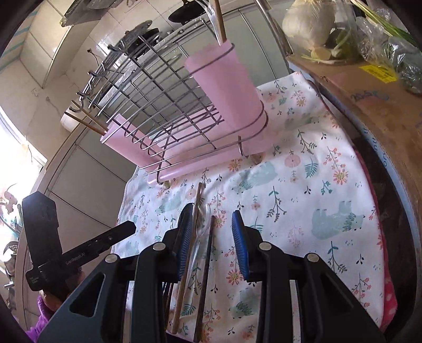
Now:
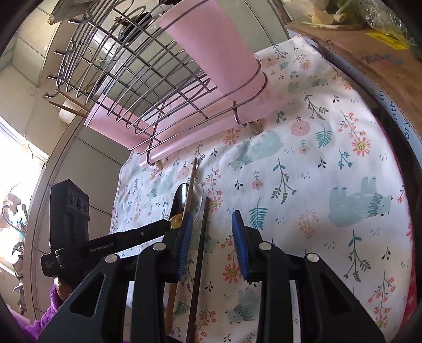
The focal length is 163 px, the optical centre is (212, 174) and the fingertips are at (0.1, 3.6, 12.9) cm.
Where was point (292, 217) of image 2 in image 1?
[282, 231]
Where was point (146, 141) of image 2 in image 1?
[158, 162]
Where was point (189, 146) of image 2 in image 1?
[197, 170]
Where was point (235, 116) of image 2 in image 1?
[240, 149]
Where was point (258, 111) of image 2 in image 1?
[258, 145]
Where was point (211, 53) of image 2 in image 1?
[226, 98]
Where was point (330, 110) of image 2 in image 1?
[318, 146]
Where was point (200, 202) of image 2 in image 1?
[207, 219]
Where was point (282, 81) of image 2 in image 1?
[280, 116]
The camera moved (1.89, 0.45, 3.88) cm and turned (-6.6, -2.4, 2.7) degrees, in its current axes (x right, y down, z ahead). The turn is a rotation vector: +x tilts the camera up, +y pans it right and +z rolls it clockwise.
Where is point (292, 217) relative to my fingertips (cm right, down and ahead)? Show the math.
Match in image 1: (282, 231)
Lens distortion: too large to triangulate
Depth by eye ≈ 12.7 cm
Right of the camera ≈ 7.0 cm
Down from the camera ≈ 3.7 cm
Offset = (right, down, depth) - fingertips = (7.0, 3.7, 12.7) - (0.1, 3.6, 12.9) = (6.9, 0.1, -0.2) cm
If I closed now, would that point be between the fingertips? no
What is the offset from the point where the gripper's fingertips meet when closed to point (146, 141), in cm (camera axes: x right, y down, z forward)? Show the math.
Match in image 1: (158, 162)
Lens distortion: too large to triangulate
Depth by eye ≈ 24.1 cm
Right of the camera ≈ -10.6 cm
Down from the camera ≈ -5.4 cm
Offset = (right, down, depth) - fingertips = (-10.6, -5.4, 24.1) - (0.1, 3.6, 12.9) = (-10.7, -9.0, 11.2) cm
If I closed now, would that point be between the fingertips? no
